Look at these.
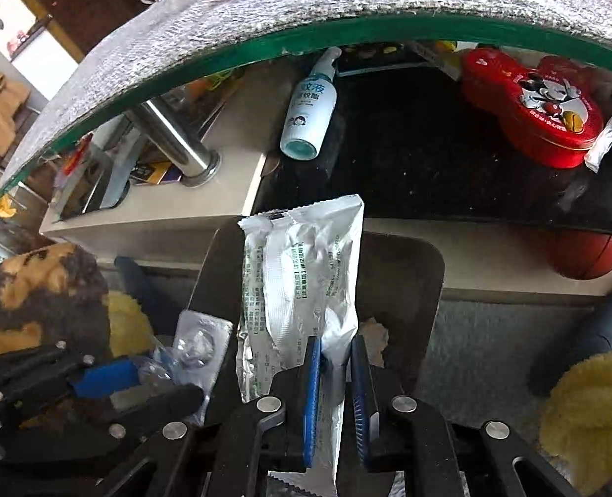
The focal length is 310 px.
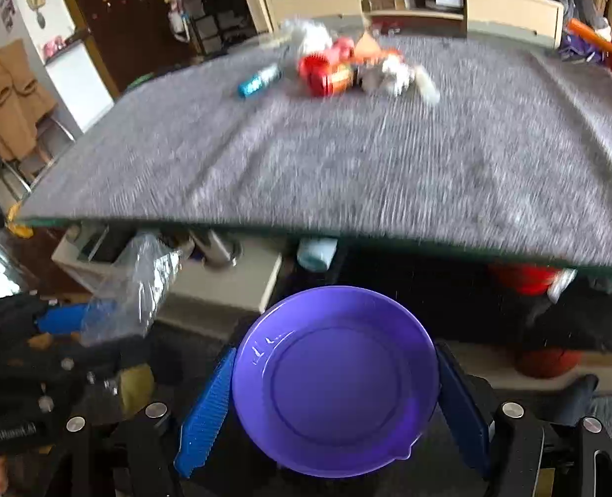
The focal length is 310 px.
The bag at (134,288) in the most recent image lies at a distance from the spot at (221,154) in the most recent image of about 5 inches.
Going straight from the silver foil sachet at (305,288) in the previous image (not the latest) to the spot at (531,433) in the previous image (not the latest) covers 16 inches.
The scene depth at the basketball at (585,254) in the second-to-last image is 8 inches.
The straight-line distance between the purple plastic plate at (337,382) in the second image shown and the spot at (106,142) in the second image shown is 18 inches.
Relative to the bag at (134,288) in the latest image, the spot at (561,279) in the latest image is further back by 3 inches.
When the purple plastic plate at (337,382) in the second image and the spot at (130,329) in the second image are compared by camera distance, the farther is the spot at (130,329) in the second image.
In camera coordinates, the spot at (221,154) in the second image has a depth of 9 inches.
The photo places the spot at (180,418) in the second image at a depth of 3 inches.
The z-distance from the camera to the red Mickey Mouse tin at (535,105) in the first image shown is 7 inches.
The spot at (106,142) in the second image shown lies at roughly 15 inches from the camera.
